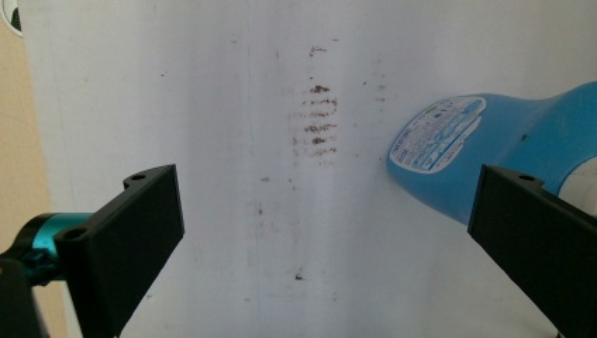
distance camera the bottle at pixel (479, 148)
0.154 meters
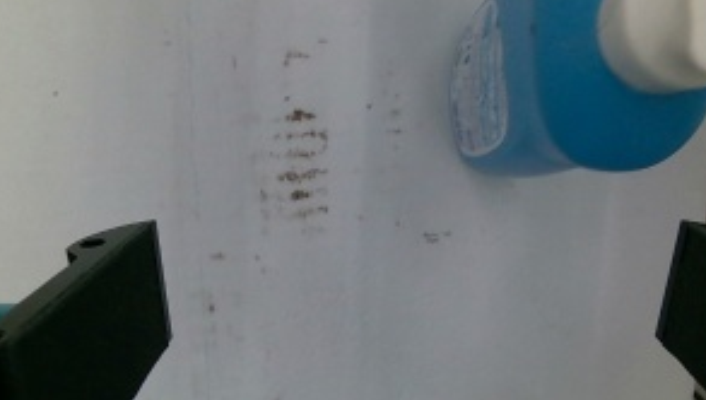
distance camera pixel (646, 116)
0.133 meters
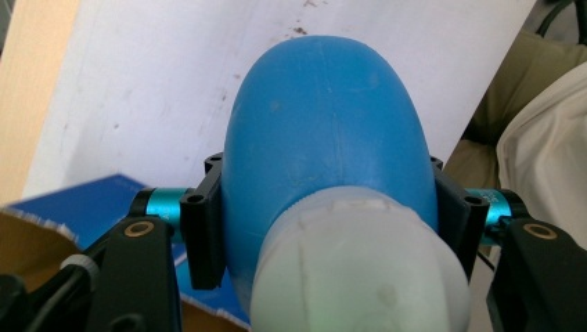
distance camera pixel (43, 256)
0.327 meters
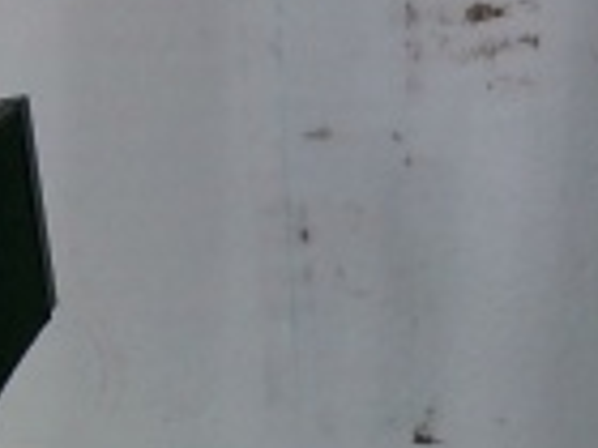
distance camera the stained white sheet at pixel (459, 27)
0.263 meters
